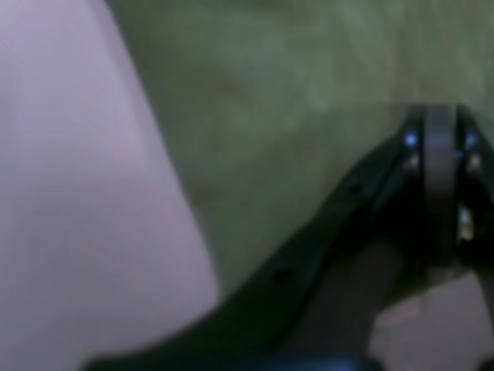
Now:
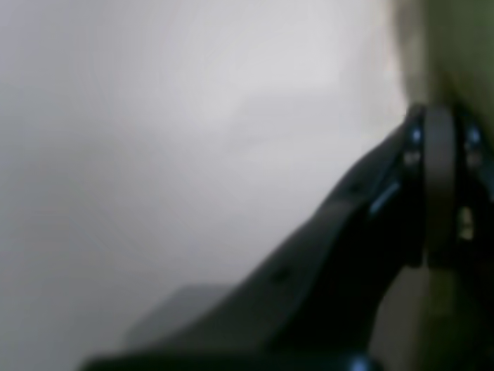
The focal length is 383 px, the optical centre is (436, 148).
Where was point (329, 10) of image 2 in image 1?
out of view
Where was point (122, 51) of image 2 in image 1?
out of view
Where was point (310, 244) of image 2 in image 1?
on the gripper
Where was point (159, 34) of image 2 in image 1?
out of view
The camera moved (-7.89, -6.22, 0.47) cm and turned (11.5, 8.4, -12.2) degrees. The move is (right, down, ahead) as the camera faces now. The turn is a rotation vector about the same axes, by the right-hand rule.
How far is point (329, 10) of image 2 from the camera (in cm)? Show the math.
Same point in image 1: out of view, so can't triangulate
Estimated depth ≈ 10.8 cm
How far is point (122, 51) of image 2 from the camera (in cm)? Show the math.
Same point in image 1: out of view, so can't triangulate
Estimated depth ≈ 9.8 cm
